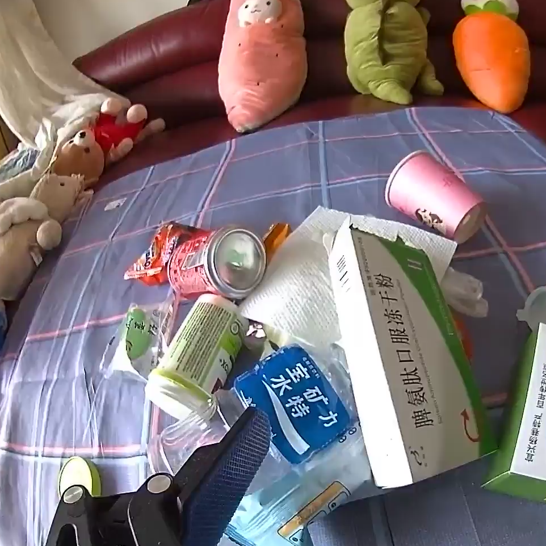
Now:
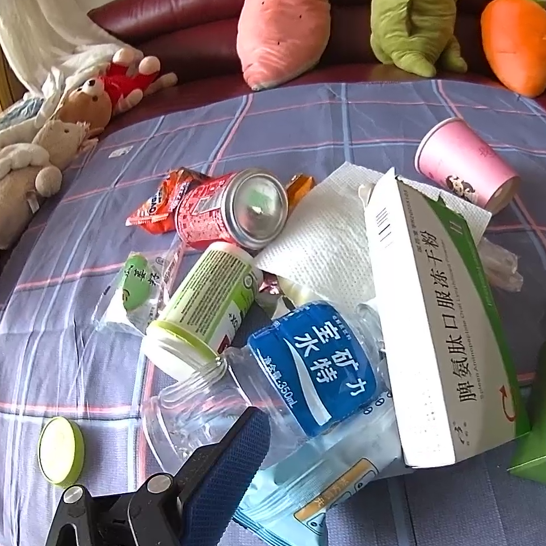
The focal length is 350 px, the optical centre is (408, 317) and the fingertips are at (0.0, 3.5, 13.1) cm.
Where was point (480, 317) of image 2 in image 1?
[439, 347]
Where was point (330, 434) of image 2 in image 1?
[312, 461]
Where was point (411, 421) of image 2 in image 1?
[375, 447]
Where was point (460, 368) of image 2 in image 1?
[416, 397]
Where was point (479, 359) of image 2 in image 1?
[437, 387]
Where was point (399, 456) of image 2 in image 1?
[369, 478]
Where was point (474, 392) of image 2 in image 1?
[431, 418]
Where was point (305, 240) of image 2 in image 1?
[282, 288]
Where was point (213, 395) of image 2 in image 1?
[206, 432]
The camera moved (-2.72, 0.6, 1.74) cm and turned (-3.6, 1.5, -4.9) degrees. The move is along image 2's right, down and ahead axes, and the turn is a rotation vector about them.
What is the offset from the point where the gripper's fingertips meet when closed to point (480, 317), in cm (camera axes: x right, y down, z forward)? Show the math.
Match in image 1: (439, 347)
Lens distortion: small
Without the rotation = (439, 347) rotated by (3.6, -1.5, 4.9) degrees = (428, 327)
Shift in x = 428 - 480 = -52 px
Pixels from centre = 428 - 408 = 20 px
Depth = (focal length × move right - pixels from centre × move ahead) / shift = (350 × (-2.72) - 20 × 1.74) / (-52) = (-952 - 34.8) / (-52) = -986.8 / (-52) = 19.0 cm
Right of the camera = (x - centre x) × depth / focal length = (480 - 408) × 19.0 / 350 = 3.9 cm
Down from the camera = (y - centre y) × depth / focal length = (317 - 317) × 19.0 / 350 = 0.0 cm
From the fingertips = (right, down, depth) - fingertips = (3.9, 0.0, 19.0) - (0.0, 3.5, 13.1) = (3.9, -3.5, 5.9) cm
Would closing now pinch that exact spot? no
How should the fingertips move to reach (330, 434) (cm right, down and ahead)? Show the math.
Match in image 1: (312, 461)
Lens distortion: too large to triangulate
Depth ≈ 16.0 cm
Right of the camera ≈ -3.8 cm
Down from the camera ≈ 5.7 cm
From the fingertips = (right, down, depth) - fingertips = (-3.8, 5.7, 16.0) - (0.0, 3.5, 13.1) = (-3.8, 2.2, 2.9) cm
Would closing now pinch that exact spot? no
